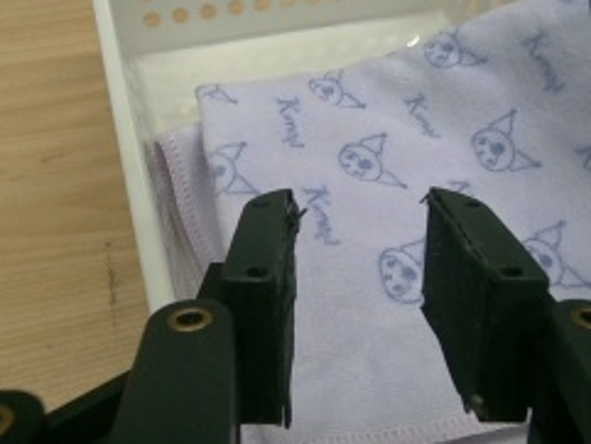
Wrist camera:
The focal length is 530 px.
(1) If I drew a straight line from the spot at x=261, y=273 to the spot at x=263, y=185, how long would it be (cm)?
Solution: 12.7 cm
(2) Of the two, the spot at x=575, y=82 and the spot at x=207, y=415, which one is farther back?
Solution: The spot at x=575, y=82
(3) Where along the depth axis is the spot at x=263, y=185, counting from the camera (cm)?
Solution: 20.2 cm
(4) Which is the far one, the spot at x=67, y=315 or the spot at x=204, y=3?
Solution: The spot at x=204, y=3
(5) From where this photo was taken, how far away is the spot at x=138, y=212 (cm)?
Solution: 13.7 cm
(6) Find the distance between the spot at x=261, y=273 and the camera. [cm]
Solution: 7.7 cm
